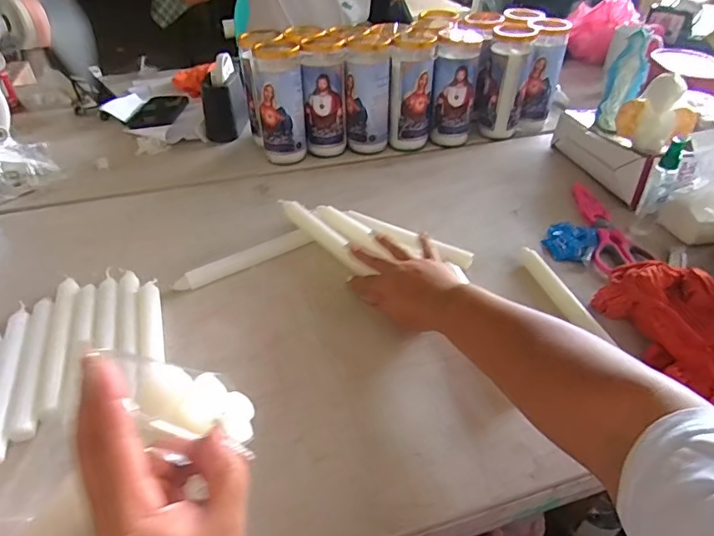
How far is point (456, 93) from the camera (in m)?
0.83
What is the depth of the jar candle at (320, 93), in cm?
83.3
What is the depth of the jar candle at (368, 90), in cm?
85.7
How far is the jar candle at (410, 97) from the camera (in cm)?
85.3
